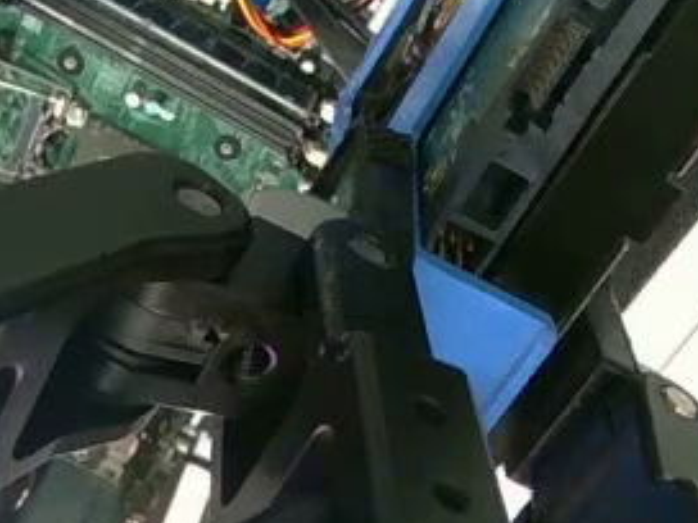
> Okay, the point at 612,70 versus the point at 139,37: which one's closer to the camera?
point at 612,70
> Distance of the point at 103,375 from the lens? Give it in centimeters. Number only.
10.8
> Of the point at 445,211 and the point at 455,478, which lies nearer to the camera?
point at 455,478
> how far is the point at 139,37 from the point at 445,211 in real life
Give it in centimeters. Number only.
32.3
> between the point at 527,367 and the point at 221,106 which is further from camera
point at 221,106
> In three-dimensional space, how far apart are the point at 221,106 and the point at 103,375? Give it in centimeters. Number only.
34.1
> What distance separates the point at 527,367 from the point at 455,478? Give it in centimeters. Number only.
4.7
